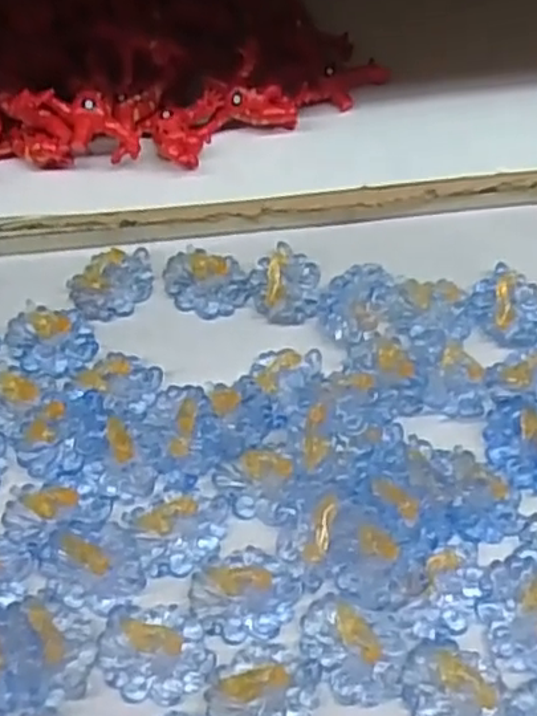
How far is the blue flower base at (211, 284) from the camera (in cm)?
33.0
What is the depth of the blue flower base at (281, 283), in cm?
32.8
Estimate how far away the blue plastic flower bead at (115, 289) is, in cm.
33.0
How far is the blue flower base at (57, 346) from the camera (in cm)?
31.7
